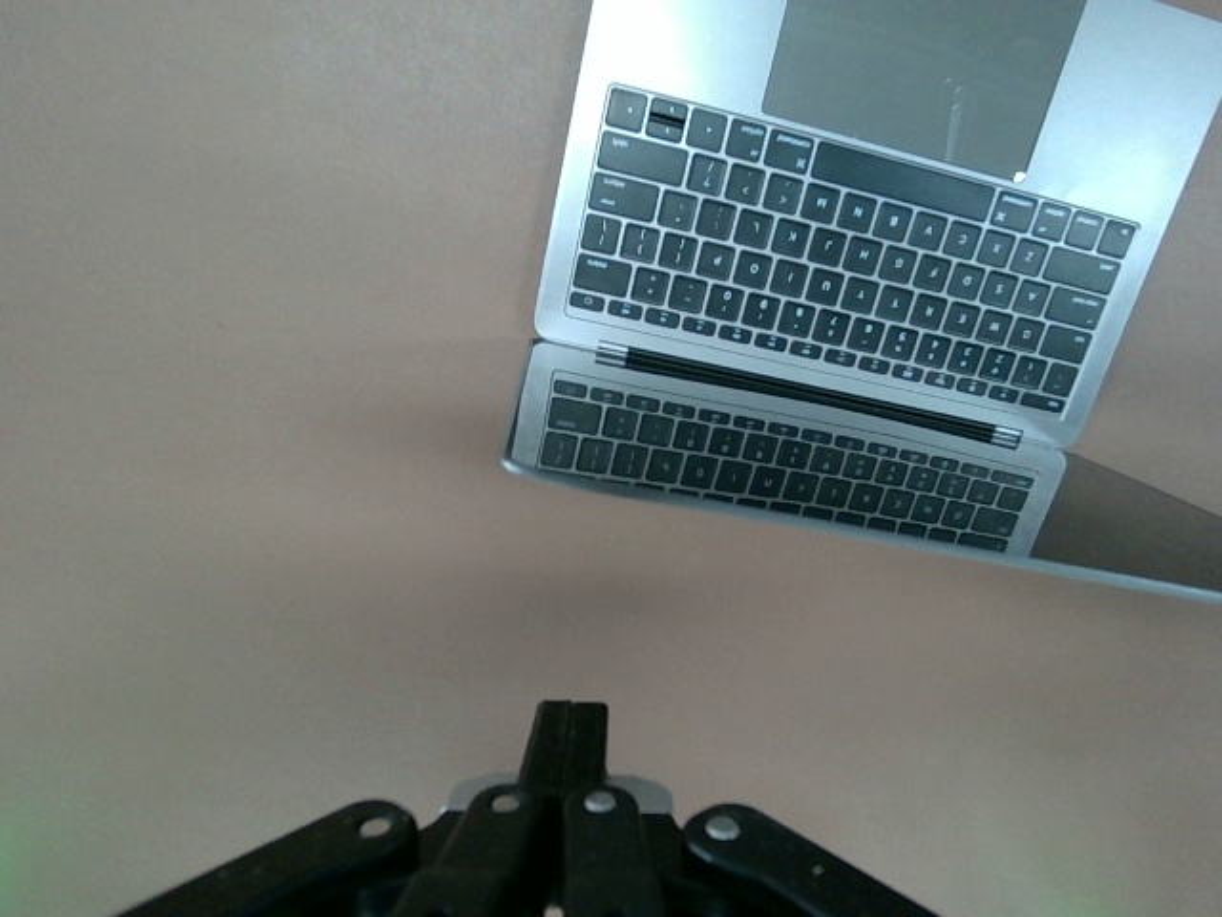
**Does the black keyboard at 749,234 measure wider than 15 cm across?**
no

**How long is the black keyboard at 749,234 in actual size in centimeters?**
Roughly 27.1 cm.

**Depth estimate for the black keyboard at 749,234, please. Give it in centimeters.**
That's 35.3 cm.

